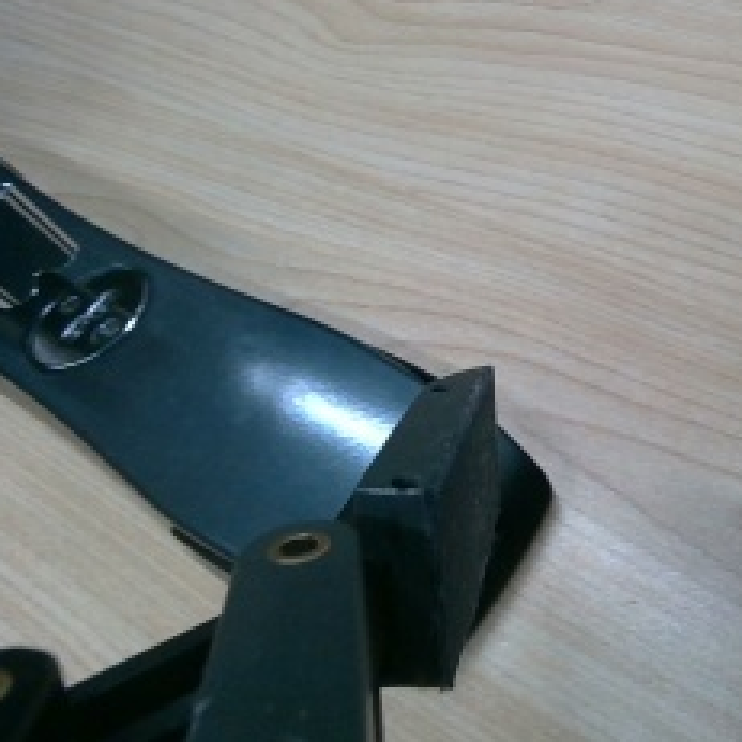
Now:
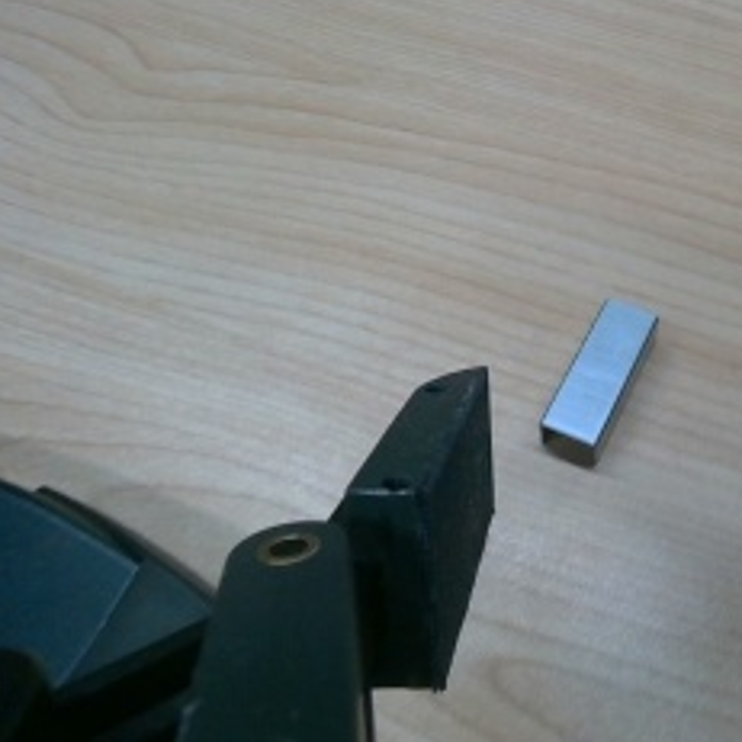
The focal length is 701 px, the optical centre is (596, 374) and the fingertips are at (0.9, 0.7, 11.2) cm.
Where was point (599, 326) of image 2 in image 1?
out of view
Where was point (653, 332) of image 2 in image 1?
out of view
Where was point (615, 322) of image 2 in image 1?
out of view
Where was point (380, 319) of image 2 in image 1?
[620, 210]
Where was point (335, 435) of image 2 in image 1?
[582, 306]
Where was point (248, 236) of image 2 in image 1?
[493, 138]
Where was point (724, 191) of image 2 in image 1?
out of view
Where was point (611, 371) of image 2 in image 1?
out of view
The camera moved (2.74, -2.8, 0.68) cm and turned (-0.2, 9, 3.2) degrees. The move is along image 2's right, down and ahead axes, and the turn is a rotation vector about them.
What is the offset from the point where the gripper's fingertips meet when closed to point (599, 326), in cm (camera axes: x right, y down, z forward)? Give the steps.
In image 1: out of view, so can't triangulate
Depth by eye ≈ 15.3 cm
Right of the camera = (x - centre x) * depth / focal length = (599 - 596) * 15.3 / 701 = 0.1 cm
Down from the camera = (y - centre y) * depth / focal length = (326 - 374) * 15.3 / 701 = -1.0 cm
Offset = (right, down, depth) - fingertips = (0.1, -1.0, 15.3) - (0.9, 0.7, 11.2) = (-0.8, -1.7, 4.1) cm
If I closed now, would that point be between the fingertips? no
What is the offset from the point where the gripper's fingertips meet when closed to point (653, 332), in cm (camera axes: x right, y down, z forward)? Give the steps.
In image 1: out of view, so can't triangulate
Depth by eye ≈ 15.6 cm
Right of the camera = (x - centre x) * depth / focal length = (653 - 596) * 15.6 / 701 = 1.3 cm
Down from the camera = (y - centre y) * depth / focal length = (332 - 374) * 15.6 / 701 = -0.9 cm
Offset = (right, down, depth) - fingertips = (1.3, -0.9, 15.6) - (0.9, 0.7, 11.2) = (0.4, -1.6, 4.4) cm
If I closed now, would that point be between the fingertips? no
